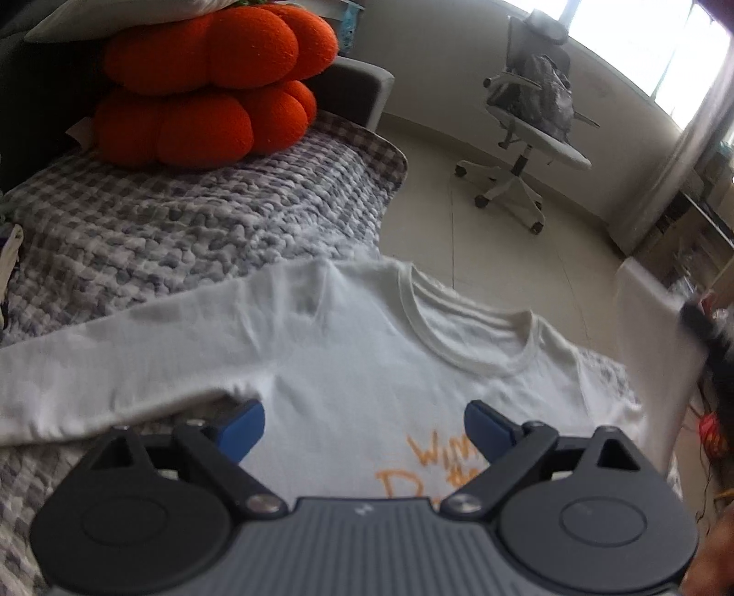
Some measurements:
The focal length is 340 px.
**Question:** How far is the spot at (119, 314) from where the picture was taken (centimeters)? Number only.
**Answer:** 23.2

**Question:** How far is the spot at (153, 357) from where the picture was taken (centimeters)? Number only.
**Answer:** 21.7

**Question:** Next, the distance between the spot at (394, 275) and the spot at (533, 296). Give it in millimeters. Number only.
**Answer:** 1053

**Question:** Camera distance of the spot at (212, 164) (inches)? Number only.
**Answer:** 15.1

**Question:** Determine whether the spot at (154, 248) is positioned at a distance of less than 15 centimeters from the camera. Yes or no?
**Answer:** No.

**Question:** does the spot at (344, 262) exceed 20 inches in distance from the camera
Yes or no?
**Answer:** No.

